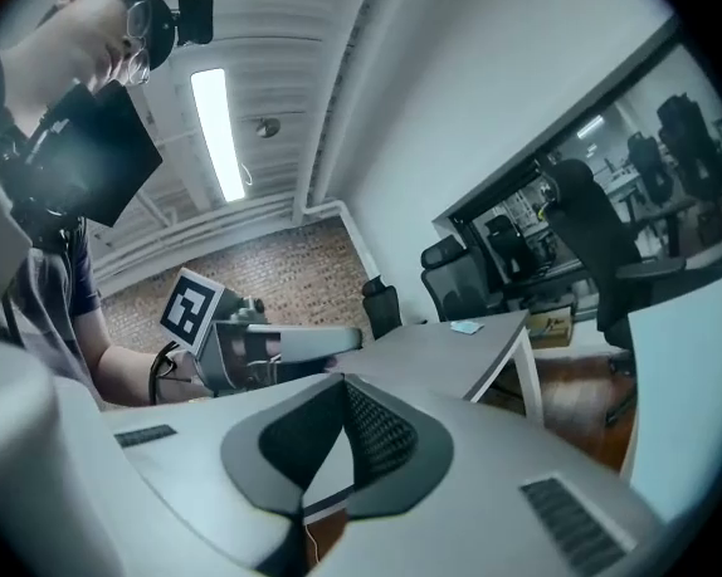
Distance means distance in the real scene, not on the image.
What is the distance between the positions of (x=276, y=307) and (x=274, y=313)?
0.078 meters

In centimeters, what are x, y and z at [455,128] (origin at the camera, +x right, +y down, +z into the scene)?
(71.0, -113.0, 103.9)

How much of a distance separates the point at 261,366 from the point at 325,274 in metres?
2.394

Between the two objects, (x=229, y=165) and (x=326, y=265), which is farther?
(x=326, y=265)

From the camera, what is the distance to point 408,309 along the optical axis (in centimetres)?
232.3

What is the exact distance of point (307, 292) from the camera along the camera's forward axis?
7.694 ft

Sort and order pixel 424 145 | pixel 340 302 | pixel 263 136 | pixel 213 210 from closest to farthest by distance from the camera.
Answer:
pixel 263 136 → pixel 424 145 → pixel 213 210 → pixel 340 302

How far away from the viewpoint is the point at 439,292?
4.670ft

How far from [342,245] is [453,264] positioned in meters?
1.729

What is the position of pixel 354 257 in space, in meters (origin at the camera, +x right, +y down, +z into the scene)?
(-0.098, -0.457, 2.717)

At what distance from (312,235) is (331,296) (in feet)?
2.968

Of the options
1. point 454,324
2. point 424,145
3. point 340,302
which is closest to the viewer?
point 454,324

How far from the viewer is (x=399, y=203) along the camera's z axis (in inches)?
70.97

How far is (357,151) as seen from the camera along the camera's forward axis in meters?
1.938

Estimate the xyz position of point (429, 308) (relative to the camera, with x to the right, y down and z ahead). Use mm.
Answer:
(743, 221, 2010)

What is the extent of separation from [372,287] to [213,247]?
207.1cm

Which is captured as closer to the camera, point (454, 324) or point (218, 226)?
point (454, 324)

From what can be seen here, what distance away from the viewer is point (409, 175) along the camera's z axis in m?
1.564

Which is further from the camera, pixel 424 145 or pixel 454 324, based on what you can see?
pixel 424 145

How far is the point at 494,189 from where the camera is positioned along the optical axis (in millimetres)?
1201

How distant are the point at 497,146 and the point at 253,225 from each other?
2.700m

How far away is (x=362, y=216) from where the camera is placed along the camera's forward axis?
238.7cm

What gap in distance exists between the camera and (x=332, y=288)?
2.485 m
